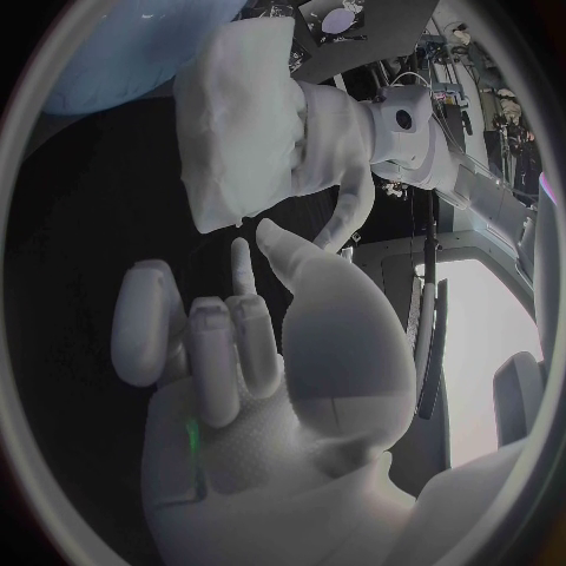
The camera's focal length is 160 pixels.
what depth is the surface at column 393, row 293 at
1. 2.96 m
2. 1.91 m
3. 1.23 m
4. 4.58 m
2

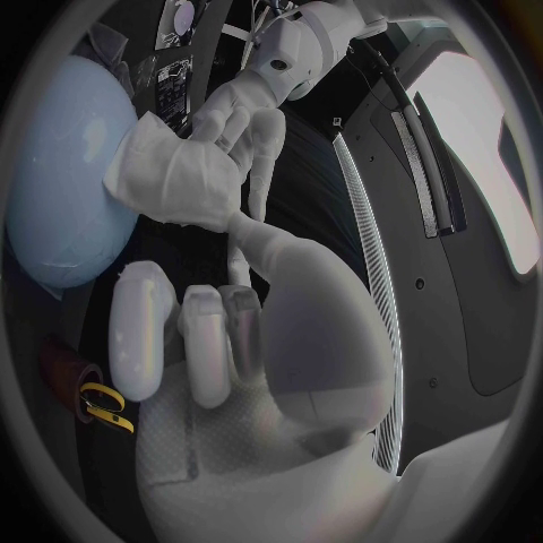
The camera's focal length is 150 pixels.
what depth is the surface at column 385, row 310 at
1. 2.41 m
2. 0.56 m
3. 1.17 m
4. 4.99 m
3

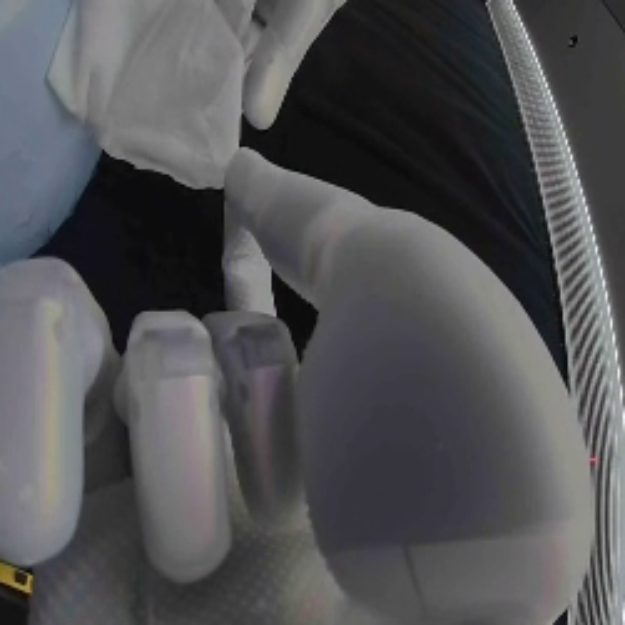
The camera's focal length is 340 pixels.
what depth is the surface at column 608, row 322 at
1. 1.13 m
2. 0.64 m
1

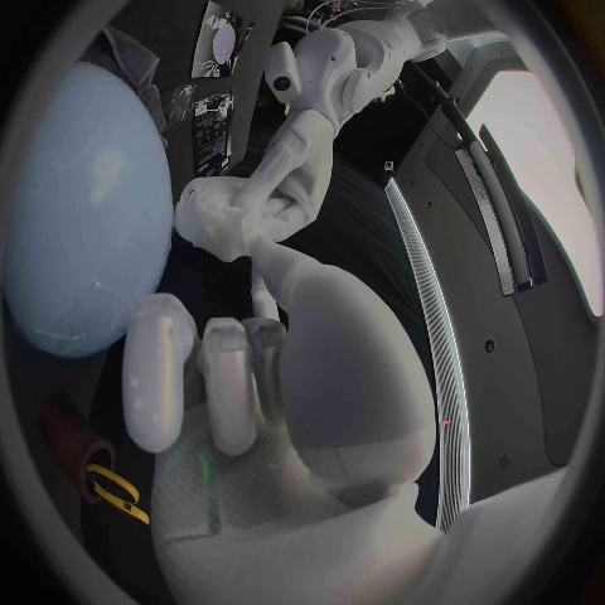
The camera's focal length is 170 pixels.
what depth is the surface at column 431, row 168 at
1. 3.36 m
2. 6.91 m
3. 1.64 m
3

